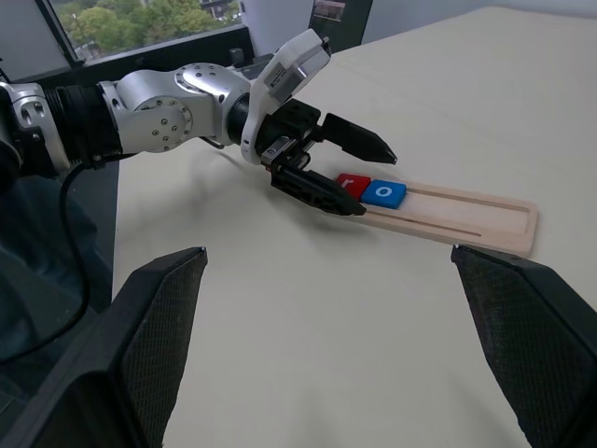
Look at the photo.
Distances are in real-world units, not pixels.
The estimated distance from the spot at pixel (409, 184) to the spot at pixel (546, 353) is 26.2 cm.
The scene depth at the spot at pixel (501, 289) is 8.0 cm.
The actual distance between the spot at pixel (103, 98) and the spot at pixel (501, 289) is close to 31.3 cm.
